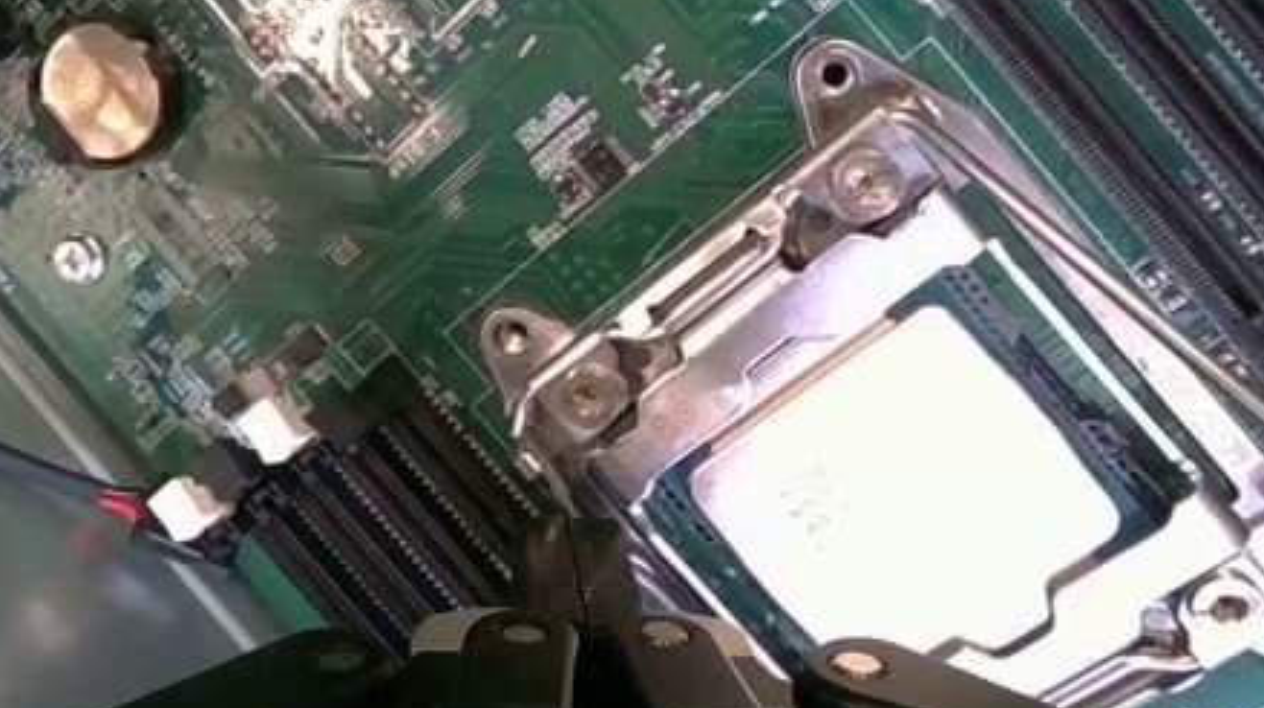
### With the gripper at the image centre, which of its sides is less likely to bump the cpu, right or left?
left

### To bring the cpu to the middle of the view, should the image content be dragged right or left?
left

